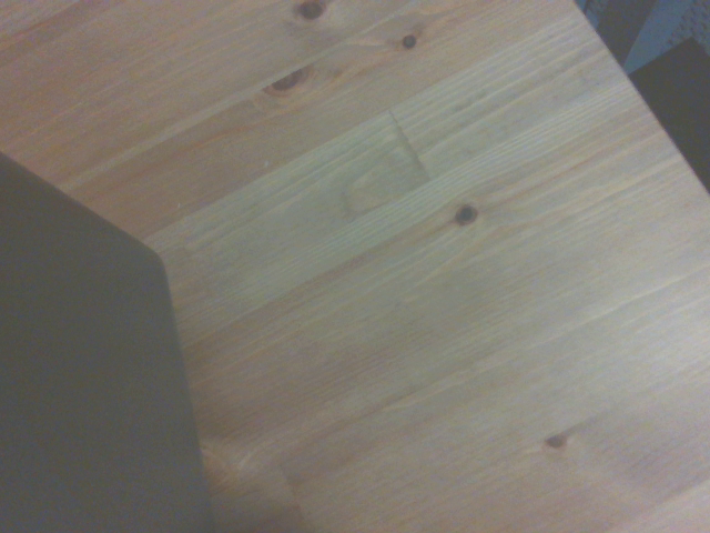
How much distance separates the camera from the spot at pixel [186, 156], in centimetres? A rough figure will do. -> 37
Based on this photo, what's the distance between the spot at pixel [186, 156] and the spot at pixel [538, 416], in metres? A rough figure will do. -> 0.23
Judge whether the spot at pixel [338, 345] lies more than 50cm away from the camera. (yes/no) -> no
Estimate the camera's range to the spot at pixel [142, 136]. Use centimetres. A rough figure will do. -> 38
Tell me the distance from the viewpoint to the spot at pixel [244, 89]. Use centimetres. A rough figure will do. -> 38
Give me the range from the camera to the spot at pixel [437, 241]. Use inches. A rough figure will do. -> 14
